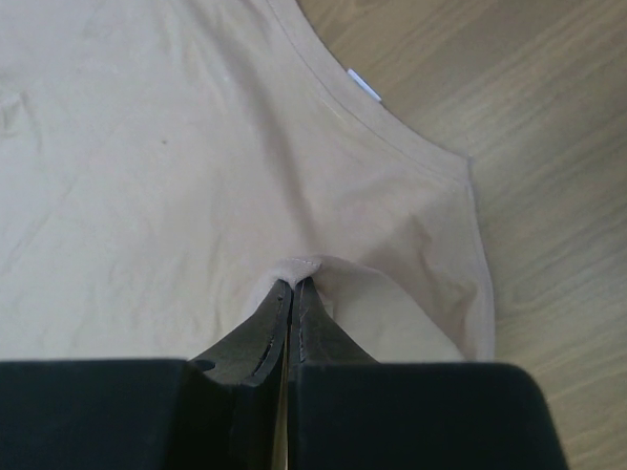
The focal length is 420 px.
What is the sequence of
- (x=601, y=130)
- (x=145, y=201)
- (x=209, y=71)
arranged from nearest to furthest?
(x=601, y=130)
(x=209, y=71)
(x=145, y=201)

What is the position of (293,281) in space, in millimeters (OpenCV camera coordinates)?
(-7, 15, 138)

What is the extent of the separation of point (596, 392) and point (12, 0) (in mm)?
539

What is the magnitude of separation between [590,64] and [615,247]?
0.348 feet

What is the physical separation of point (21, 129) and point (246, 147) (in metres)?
0.224

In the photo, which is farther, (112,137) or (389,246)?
(112,137)

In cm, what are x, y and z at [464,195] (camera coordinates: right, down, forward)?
(9.5, -2.5, 26.1)

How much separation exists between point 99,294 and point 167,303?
69 mm

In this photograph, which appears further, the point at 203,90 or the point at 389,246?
the point at 203,90

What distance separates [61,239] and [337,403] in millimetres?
397

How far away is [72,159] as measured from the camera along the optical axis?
0.350 m

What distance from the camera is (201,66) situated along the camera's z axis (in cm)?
30.9

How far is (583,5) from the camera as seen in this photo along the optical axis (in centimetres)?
23.6

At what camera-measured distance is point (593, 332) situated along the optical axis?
0.805 ft

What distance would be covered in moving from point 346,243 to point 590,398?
17.5cm

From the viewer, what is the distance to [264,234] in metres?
0.303

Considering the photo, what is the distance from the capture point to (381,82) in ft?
0.890

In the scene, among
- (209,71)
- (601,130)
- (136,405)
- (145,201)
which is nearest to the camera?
(136,405)

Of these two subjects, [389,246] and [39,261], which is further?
[39,261]

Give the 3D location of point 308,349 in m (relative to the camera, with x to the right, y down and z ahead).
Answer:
(-0.001, 0.023, 0.083)

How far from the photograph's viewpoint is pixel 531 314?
0.835 feet

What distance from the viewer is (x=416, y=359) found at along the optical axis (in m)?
0.272

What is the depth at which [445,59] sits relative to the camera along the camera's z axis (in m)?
0.259
